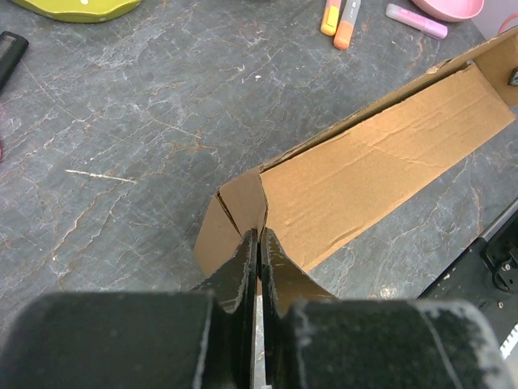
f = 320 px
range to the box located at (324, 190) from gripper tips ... 56 millimetres
